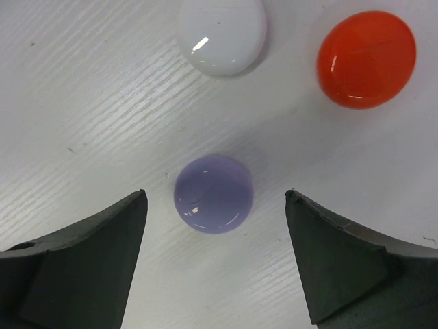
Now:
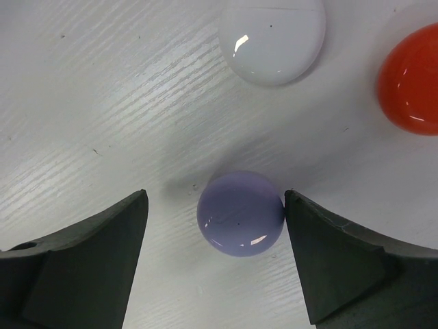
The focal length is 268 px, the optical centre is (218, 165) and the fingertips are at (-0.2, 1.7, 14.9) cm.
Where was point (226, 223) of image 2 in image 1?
[200, 202]
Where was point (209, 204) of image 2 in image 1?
[183, 187]
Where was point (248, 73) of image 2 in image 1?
[205, 67]
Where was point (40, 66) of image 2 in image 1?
[12, 73]
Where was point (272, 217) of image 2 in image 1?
[242, 195]
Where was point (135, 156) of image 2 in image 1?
[109, 151]
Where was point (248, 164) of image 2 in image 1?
[214, 149]
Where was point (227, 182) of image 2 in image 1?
[198, 166]
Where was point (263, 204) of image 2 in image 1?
[233, 183]
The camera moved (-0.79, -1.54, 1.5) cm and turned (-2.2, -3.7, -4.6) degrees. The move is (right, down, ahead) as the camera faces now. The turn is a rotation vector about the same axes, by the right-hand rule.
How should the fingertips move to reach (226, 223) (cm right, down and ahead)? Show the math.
In image 1: (200, 202)
Lens distortion: small
With the camera's turn undone = (200, 202) rotated by (2.2, 3.7, 4.6) degrees = (215, 191)
Parallax in y = 191 - 223 = -32 px
Pixels from centre = 191 - 165 = 26 px
Depth = (focal length * move down - pixels from centre * move ahead) / parallax = (268 * (-1.54) - 26 * 1.5) / (-32) = (-412.72 - 39) / (-32) = -451.72 / (-32) = 14.1 cm
Right of the camera = (x - centre x) * depth / focal length = (226 - 218) * 14.1 / 268 = 0.4 cm
Down from the camera = (y - centre y) * depth / focal length = (223 - 165) * 14.1 / 268 = 3.1 cm
Offset = (right, down, depth) - fingertips = (0.4, 3.1, 14.1) - (-0.2, 1.7, 14.9) = (0.6, 1.4, -0.8) cm
If I closed now, would that point be between the fingertips? yes
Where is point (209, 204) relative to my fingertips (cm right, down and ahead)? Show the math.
In image 1: (183, 187)
Lens distortion: small
With the camera's turn undone = (183, 187) rotated by (2.2, 3.7, 4.6) degrees = (199, 174)
Parallax in y = 174 - 204 = -30 px
Pixels from centre = 174 - 165 = 9 px
Depth = (focal length * move down - pixels from centre * move ahead) / parallax = (268 * (-1.54) - 9 * 1.5) / (-30) = (-412.72 - 13.5) / (-30) = -426.22 / (-30) = 14.2 cm
Right of the camera = (x - centre x) * depth / focal length = (209 - 218) * 14.2 / 268 = -0.5 cm
Down from the camera = (y - centre y) * depth / focal length = (204 - 165) * 14.2 / 268 = 2.1 cm
Offset = (right, down, depth) - fingertips = (-0.5, 2.1, 14.2) - (-0.2, 1.7, 14.9) = (-0.3, 0.4, -0.7) cm
If I closed now, would that point be between the fingertips? yes
